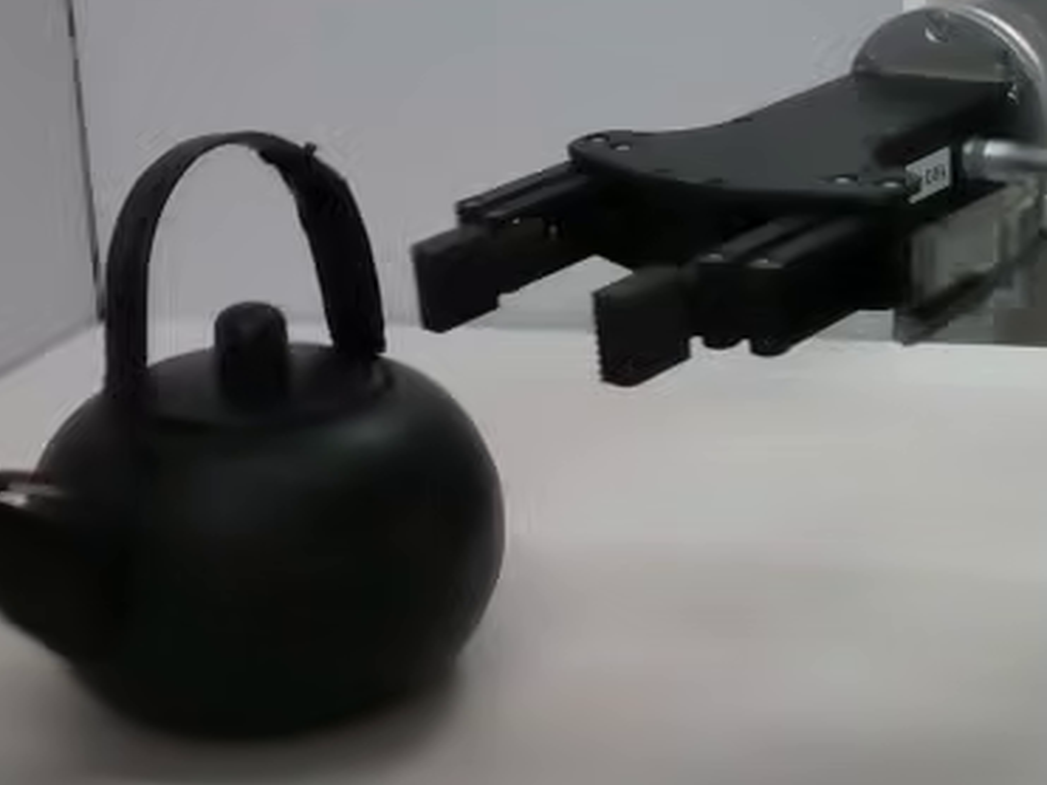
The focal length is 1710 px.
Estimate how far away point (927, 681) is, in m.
0.475
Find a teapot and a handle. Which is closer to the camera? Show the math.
Teapot: pixel (249, 543), depth ≈ 42.8 cm
Handle: pixel (323, 199), depth ≈ 48.8 cm
Depths: 42.8 < 48.8
Closer: teapot
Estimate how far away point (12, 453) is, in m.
0.694
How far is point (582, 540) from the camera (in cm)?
58.1
